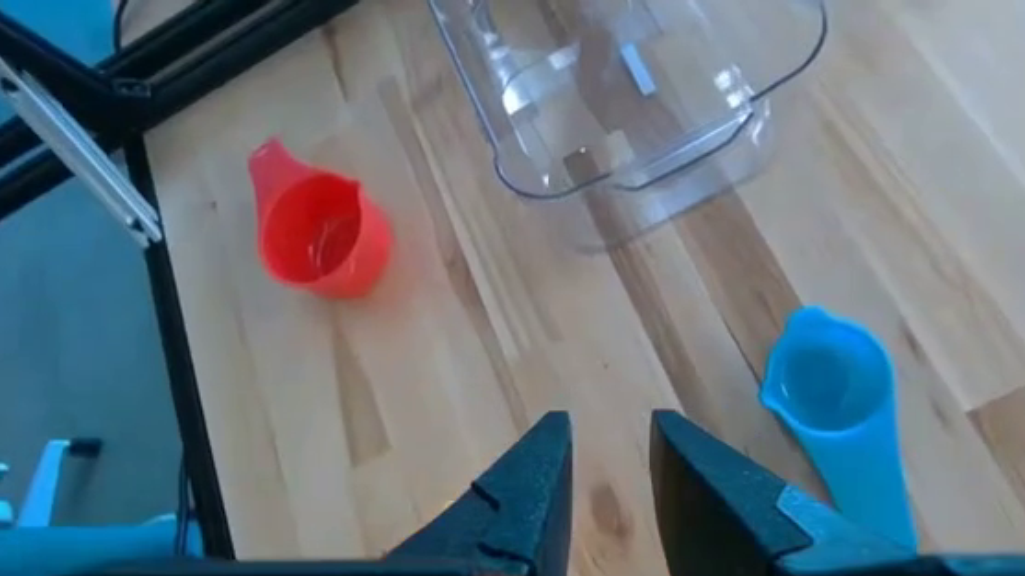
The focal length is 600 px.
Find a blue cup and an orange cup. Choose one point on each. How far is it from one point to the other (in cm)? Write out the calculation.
Blue cup: at (829, 387), depth ≈ 31.9 cm
Orange cup: at (324, 238), depth ≈ 43.7 cm
Difference across the image ≈ 33.2 cm
Depth difference = 43.7 − 31.9 = 11.8 cm
Distance = √(difference across the image² + depth difference²) = √(33.2² + 11.8²) = 35.2 cm
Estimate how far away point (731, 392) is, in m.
0.347
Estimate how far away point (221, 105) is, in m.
0.501
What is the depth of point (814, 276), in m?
0.349
